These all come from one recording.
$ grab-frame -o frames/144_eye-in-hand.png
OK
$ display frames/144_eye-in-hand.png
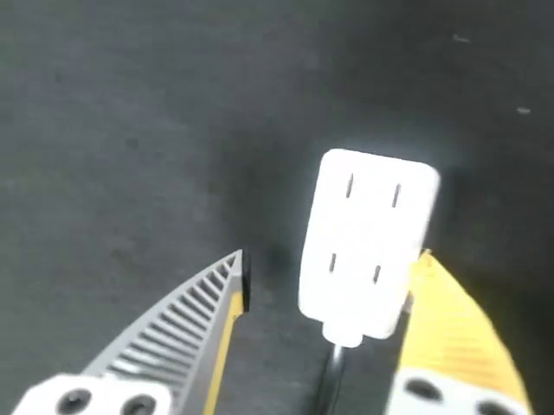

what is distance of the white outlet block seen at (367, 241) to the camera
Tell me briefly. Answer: Approximately 0.106 m.
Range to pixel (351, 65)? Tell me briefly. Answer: 0.122 m.
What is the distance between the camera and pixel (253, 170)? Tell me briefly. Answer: It's 0.129 m away.
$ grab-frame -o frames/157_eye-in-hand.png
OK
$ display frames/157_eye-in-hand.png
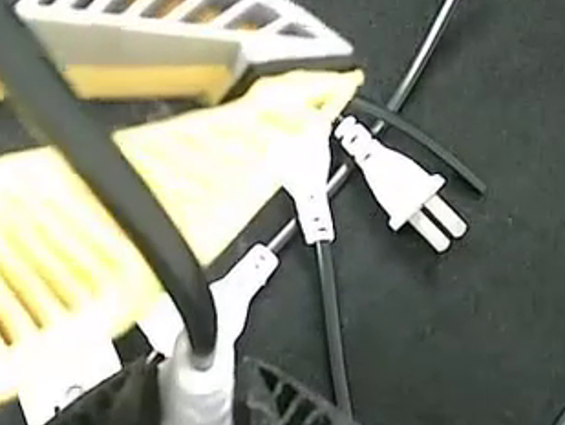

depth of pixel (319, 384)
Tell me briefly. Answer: Estimated at 0.263 m.
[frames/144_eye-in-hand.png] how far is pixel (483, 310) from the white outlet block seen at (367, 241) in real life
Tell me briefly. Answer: 0.049 m
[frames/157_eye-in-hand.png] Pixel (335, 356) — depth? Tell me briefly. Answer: 0.263 m, roughly.
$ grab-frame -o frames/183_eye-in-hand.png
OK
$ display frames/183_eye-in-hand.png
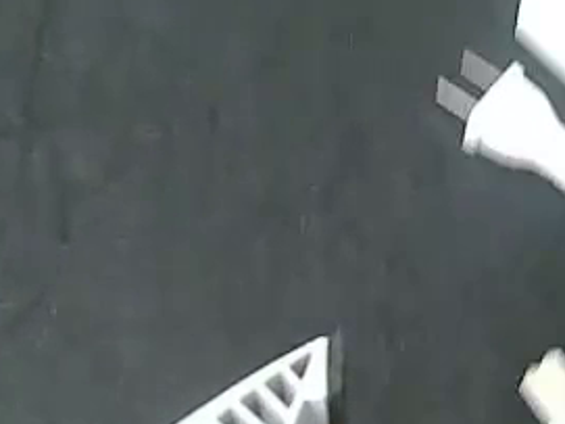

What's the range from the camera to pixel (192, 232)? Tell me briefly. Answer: 0.265 m, roughly.
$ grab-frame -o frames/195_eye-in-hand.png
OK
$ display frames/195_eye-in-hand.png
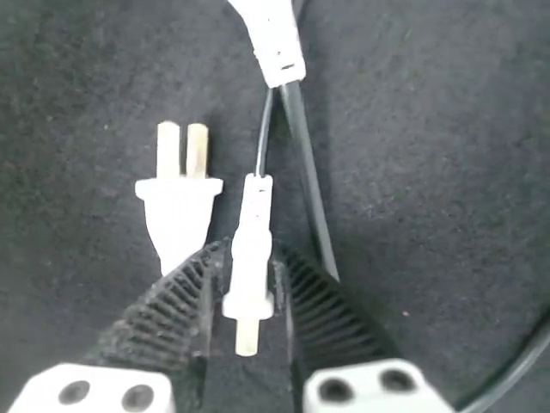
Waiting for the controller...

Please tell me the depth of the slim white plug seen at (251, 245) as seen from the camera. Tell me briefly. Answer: Roughly 0.111 m.
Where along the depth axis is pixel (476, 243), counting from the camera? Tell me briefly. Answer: Close to 0.121 m.
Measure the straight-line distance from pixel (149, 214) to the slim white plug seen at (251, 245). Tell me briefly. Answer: Best guess: 0.031 m.
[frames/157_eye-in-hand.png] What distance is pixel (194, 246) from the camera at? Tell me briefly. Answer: 0.087 m or so.
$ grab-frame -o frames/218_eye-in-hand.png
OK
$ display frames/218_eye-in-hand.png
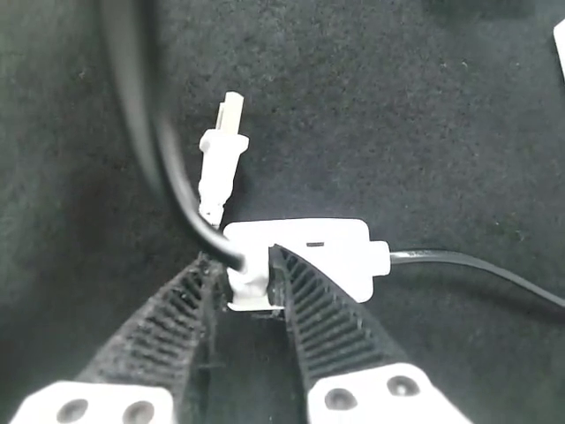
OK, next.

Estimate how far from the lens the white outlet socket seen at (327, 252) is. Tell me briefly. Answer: Its depth is about 0.134 m.
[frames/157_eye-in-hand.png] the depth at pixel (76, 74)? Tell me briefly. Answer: It's 0.104 m away.
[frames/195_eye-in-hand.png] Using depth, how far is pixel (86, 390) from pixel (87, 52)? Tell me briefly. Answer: About 0.083 m, straight-line.
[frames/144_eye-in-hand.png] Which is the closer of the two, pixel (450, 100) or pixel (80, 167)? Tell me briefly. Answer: That would be pixel (450, 100).
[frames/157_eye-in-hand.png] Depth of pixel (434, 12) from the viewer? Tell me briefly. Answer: Its depth is about 0.308 m.
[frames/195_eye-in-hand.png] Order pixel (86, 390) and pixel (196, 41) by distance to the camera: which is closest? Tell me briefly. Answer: Pixel (86, 390) is the nearer one.
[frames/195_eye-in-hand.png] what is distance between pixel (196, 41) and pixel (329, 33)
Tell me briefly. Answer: Roughly 0.035 m in a straight line.
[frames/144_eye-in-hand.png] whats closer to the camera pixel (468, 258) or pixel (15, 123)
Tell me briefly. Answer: The closer one is pixel (468, 258).
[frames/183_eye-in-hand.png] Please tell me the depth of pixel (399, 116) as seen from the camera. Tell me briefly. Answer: It's about 0.272 m away.
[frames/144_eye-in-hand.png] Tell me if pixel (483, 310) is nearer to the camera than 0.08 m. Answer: No.
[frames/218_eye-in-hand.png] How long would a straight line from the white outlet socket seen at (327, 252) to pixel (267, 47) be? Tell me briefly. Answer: Estimated: 0.085 m.
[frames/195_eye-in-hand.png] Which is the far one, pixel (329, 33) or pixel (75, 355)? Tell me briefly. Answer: Pixel (75, 355) is further away.
